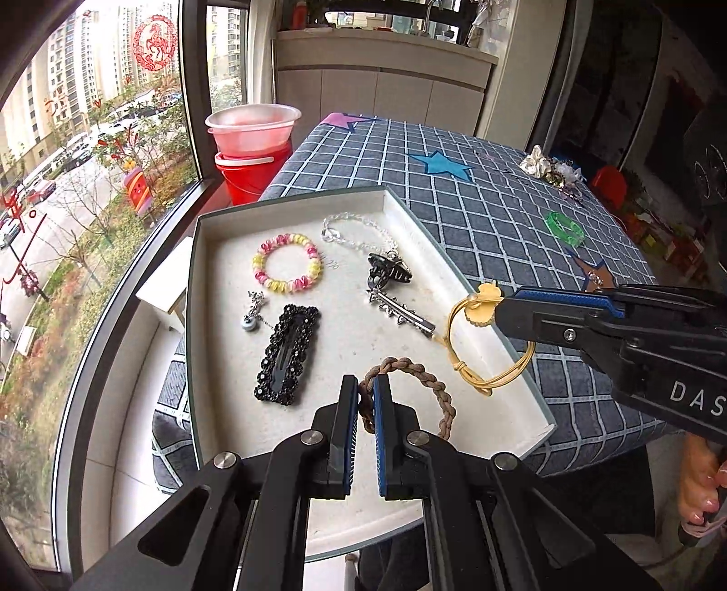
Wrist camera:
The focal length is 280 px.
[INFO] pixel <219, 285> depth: 223 mm.
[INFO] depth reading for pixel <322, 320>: 211 mm.
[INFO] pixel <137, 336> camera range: 673 mm.
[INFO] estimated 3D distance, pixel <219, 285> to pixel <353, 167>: 277 mm.
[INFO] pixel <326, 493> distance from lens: 66 mm.
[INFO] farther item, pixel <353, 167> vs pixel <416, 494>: Pixel <353, 167>.
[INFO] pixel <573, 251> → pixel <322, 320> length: 378 mm.
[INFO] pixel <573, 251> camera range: 333 mm.
